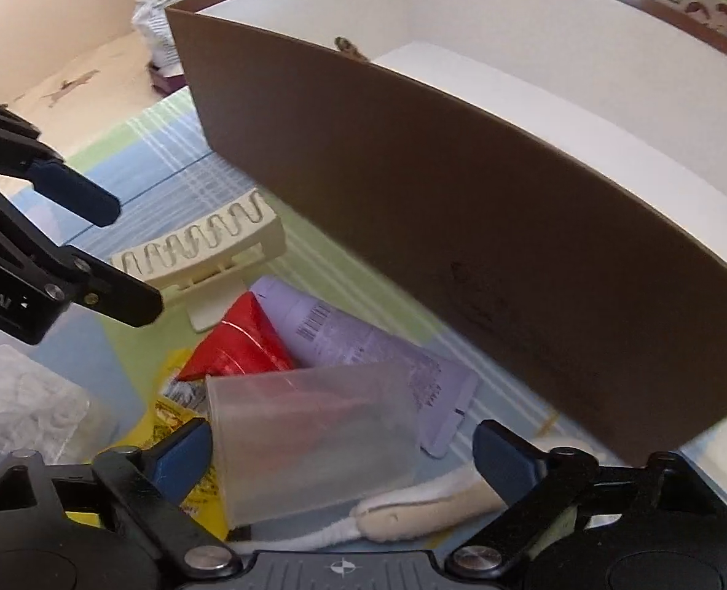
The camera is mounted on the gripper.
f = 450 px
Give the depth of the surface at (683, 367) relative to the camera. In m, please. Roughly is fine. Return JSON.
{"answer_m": 0.12}

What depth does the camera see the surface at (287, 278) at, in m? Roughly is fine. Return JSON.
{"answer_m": 0.24}

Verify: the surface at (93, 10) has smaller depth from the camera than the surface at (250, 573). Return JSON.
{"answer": false}

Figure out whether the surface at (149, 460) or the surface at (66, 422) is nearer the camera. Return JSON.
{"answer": "surface at (149, 460)"}

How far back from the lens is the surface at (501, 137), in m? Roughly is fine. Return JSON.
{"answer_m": 0.12}

